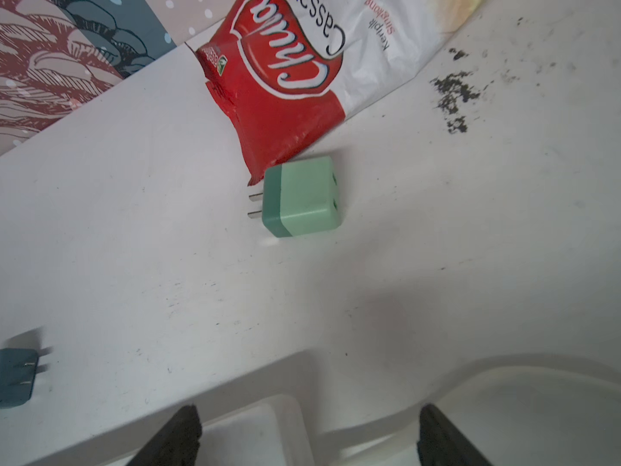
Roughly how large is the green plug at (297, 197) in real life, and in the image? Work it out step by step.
True size ≈ 4.8 cm
Edge pixels: (262, 204), (338, 191)
Apparent size = √((338 − 262)² + (204 − 191)²) = 77 px
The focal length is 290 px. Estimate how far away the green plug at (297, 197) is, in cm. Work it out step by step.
Depth = focal length × true size / apparent size = 290 × 4.8 / 77 = 18.1 cm
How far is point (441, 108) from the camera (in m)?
0.19
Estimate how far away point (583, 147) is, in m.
0.15
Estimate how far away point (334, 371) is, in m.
0.16
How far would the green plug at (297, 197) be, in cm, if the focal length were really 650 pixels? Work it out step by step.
Depth = focal length × true size / apparent size = 650 × 4.8 / 77 = 40.5 cm
